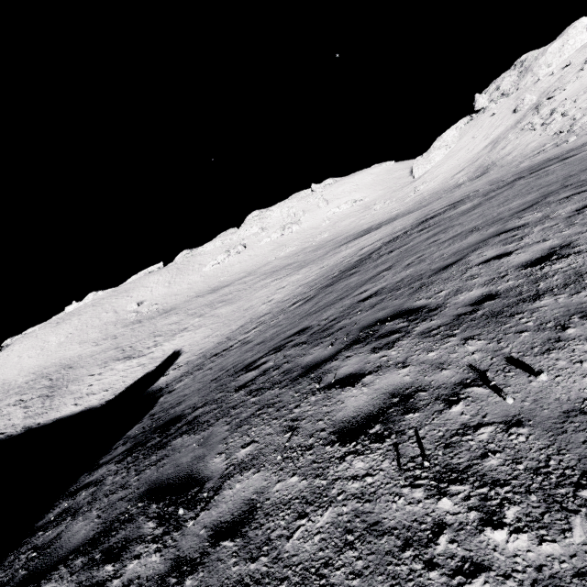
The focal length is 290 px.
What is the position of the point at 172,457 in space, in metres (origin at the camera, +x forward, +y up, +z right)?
(4.51, -2.51, -1.85)

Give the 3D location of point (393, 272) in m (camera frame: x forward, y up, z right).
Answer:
(9.64, 0.68, 3.27)

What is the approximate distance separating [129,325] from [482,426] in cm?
6349

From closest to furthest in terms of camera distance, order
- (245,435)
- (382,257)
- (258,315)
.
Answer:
(245,435) < (382,257) < (258,315)

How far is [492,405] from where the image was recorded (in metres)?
2.28

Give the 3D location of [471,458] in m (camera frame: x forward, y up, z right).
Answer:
(1.95, -1.09, 1.19)

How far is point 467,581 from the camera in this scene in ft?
4.49

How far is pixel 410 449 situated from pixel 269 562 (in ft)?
4.11

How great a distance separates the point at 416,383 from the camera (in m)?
3.03

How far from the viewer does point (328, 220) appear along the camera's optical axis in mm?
69438

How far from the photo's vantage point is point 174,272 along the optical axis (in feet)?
253

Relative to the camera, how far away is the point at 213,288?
201 feet

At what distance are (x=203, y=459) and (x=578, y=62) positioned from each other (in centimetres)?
6878

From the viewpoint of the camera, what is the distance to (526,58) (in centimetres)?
5544

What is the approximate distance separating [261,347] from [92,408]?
23.8 metres

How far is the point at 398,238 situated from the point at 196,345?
72.2 ft

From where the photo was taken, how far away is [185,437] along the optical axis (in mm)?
5195

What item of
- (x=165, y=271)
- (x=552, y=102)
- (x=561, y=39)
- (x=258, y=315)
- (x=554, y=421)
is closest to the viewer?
(x=554, y=421)

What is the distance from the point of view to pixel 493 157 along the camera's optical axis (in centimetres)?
4425

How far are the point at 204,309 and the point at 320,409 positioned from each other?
43.1 m

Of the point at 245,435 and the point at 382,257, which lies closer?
the point at 245,435

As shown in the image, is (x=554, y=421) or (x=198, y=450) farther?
(x=198, y=450)

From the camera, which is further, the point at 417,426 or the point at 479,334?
the point at 479,334
